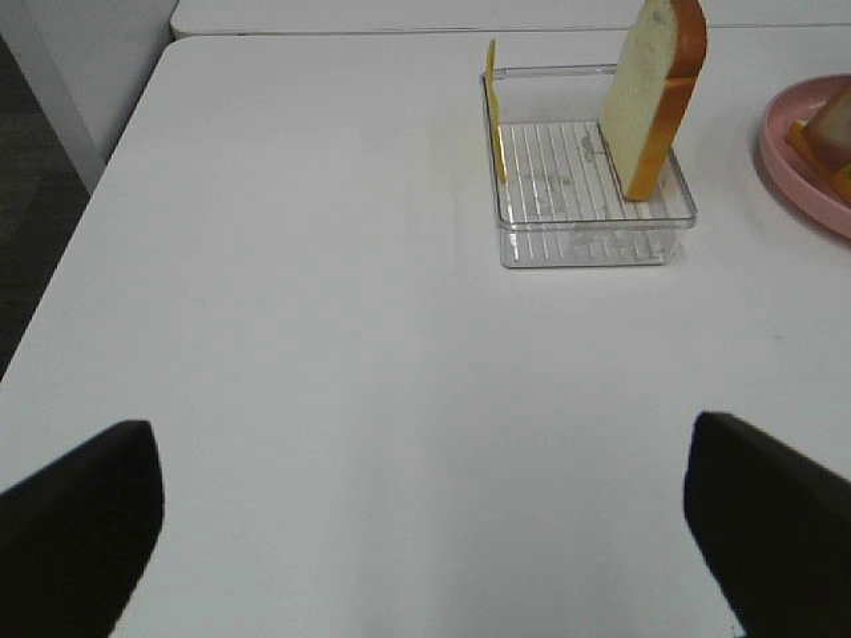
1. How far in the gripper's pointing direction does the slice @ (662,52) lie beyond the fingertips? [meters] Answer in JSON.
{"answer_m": 0.373}
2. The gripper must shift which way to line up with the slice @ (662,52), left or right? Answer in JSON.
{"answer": "right"}
